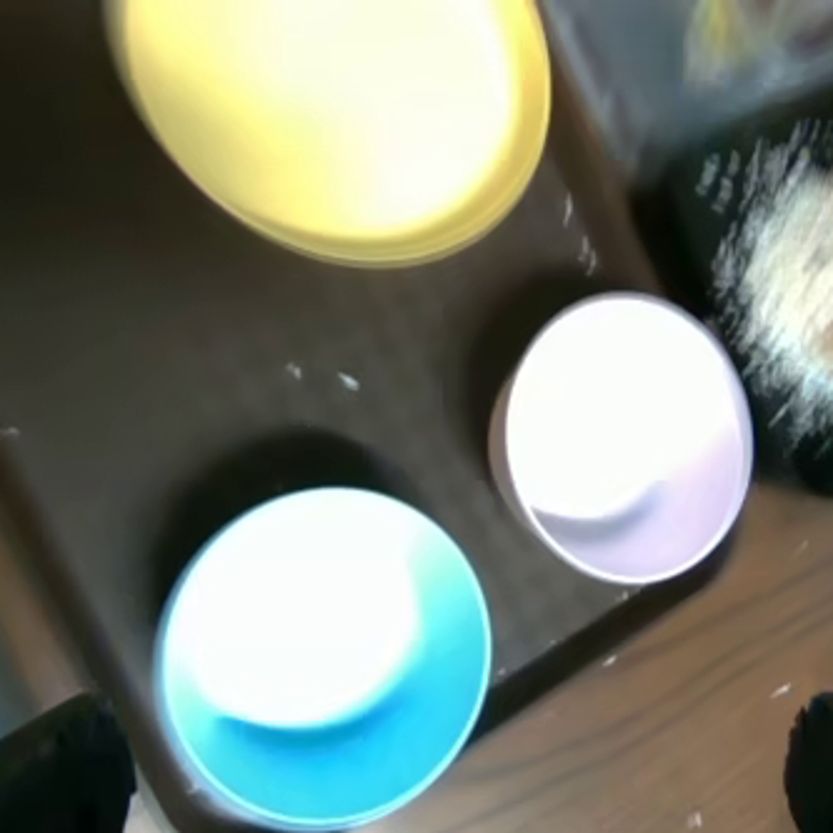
The light-blue bowl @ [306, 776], relative to the gripper: left side or right side?
left
Shift needed to aim at the yellow plate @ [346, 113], excluding any forward motion in cm?
left 4.5, then up 4.9
Along the approach vector, what's the offset from the TCP to the yellow plate in cm? Digits only.
31.4
Robot, how far forward along the gripper's axis is the light-blue bowl from your fingertips in cm? Digits only.
15.1
What's the image-vertical offset of the light-blue bowl from the gripper's line in the wrist camera in cm?
down 17.4
